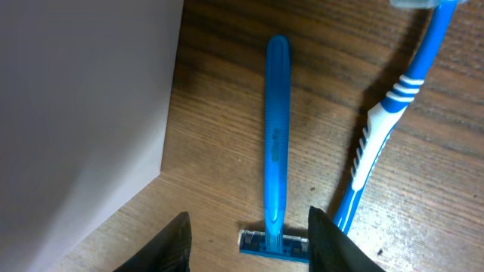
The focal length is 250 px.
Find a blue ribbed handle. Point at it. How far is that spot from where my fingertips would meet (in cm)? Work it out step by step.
Where the fingertips would meet: at (239, 225), depth ≈ 9.5 cm
Blue ribbed handle: at (277, 63), depth ≈ 10.6 cm
Forward = object depth - fingertip depth = 10.6 - 9.5 = 1.1 cm
Right of the fingertips ≈ 1.7 cm
Down from the fingertips ≈ -6.6 cm
Total distance = sqrt(forward^2 + right^2 + down^2) = sqrt(1.1^2 + 1.7^2 + (-6.6)^2) = 6.9 cm
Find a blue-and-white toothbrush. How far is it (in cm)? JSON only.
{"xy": [386, 113], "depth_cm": 10.2}
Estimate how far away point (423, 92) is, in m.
0.101
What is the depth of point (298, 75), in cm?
11.1
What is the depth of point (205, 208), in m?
0.149
